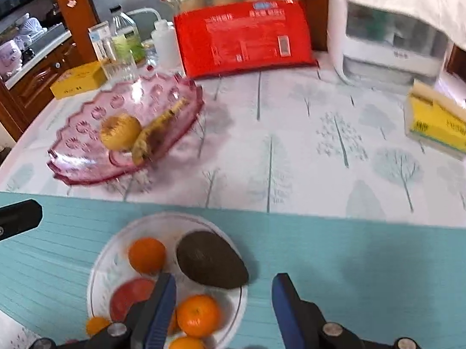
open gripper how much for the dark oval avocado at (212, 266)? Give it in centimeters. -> Something like 5.3 centimeters.
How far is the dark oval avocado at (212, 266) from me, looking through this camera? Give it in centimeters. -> Close to 25.7 centimeters.
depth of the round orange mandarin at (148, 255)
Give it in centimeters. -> Close to 28.0 centimeters.
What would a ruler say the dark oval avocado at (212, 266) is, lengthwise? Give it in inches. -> Approximately 3.1 inches.
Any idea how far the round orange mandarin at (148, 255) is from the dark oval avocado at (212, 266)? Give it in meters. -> The distance is about 0.077 meters.
